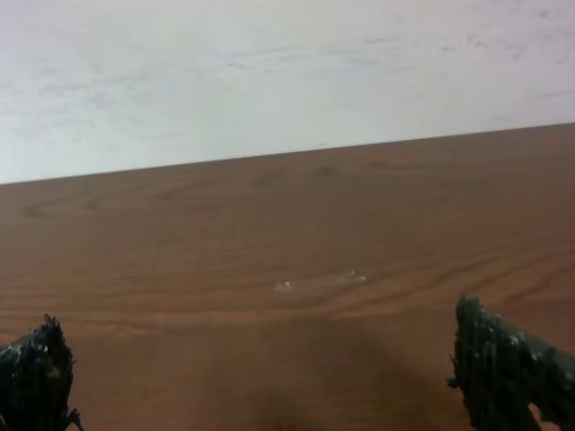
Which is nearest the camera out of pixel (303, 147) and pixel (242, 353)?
Pixel (242, 353)
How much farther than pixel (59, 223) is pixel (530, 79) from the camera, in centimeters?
11.8 cm
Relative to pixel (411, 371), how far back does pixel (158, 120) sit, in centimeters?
29.2 cm
